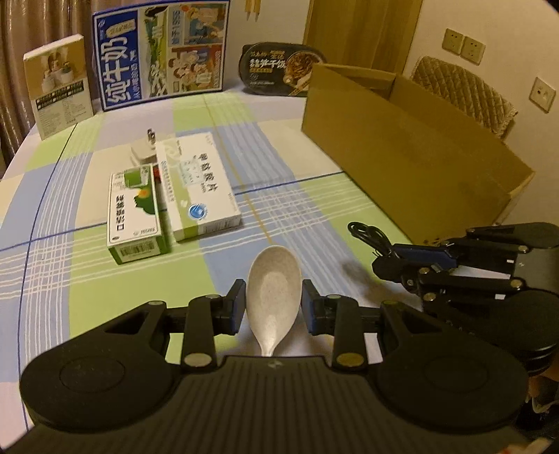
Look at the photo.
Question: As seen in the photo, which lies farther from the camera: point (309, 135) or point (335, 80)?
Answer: Point (309, 135).

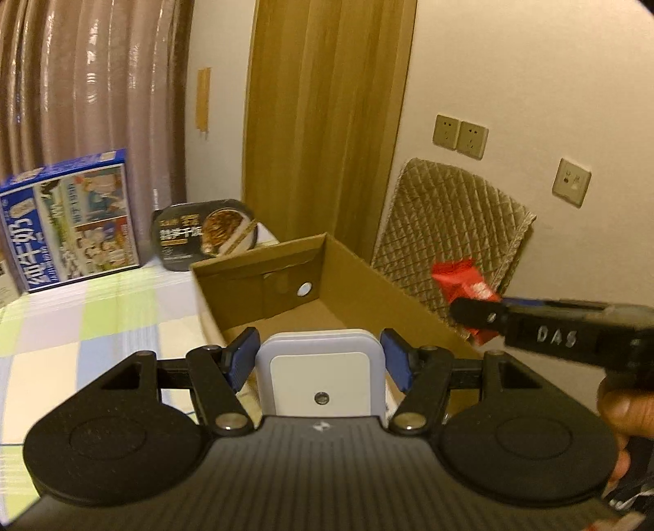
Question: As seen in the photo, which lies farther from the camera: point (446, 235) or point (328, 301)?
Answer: Point (446, 235).

